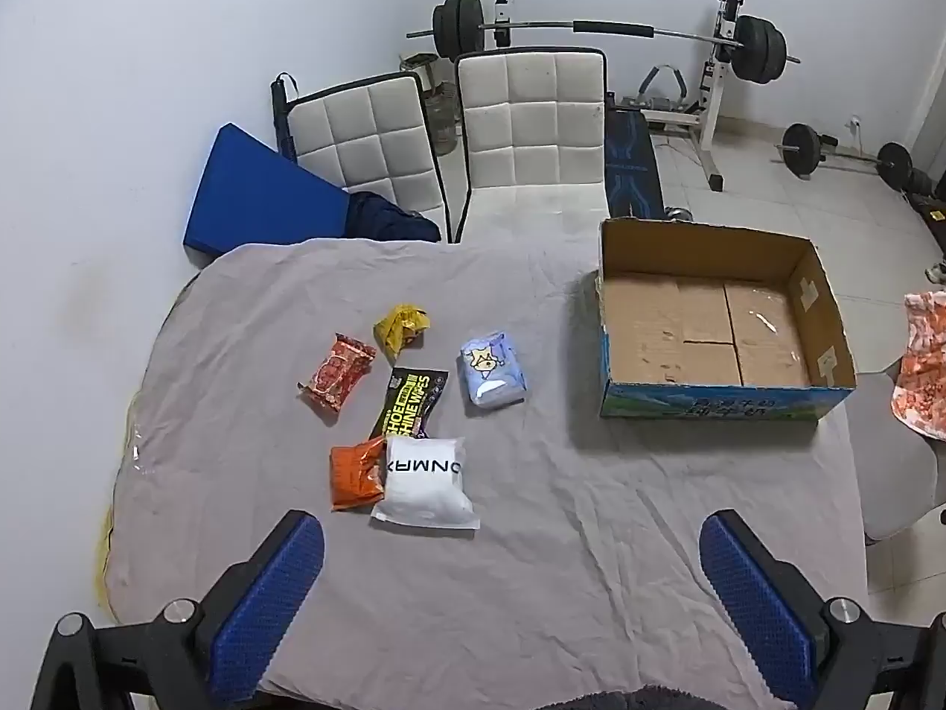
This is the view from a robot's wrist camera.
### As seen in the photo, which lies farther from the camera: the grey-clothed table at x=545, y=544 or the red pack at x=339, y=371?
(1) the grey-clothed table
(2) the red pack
2

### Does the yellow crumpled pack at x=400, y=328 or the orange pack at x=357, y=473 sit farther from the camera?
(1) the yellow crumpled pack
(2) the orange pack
1

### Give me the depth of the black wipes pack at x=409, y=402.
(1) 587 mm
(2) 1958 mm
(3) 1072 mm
1

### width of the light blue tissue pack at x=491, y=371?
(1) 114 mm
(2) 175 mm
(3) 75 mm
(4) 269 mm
3

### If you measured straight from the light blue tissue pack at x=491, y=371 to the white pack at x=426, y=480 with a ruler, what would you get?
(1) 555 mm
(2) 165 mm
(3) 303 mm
2

